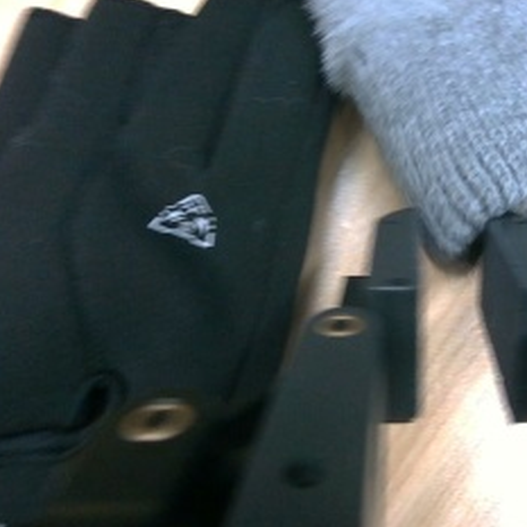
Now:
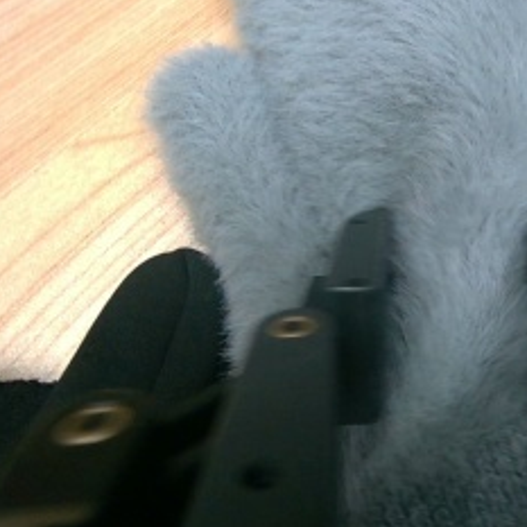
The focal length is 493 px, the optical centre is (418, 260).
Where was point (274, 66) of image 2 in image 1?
out of view
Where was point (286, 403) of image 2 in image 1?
on the gripper
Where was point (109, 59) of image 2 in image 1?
out of view
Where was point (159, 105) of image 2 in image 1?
out of view
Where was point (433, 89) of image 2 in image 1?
out of view
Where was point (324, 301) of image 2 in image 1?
on the gripper
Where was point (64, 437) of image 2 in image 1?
on the gripper
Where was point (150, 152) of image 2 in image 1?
out of view
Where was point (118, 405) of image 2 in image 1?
on the gripper
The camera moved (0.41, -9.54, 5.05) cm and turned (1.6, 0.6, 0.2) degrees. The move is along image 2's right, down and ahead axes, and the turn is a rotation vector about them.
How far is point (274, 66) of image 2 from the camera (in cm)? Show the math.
Match in image 1: out of view, so can't triangulate
Depth ≈ 12.2 cm
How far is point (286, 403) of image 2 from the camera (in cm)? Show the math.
Match in image 1: it moves with the camera, so can't triangulate
Depth ≈ 5.9 cm
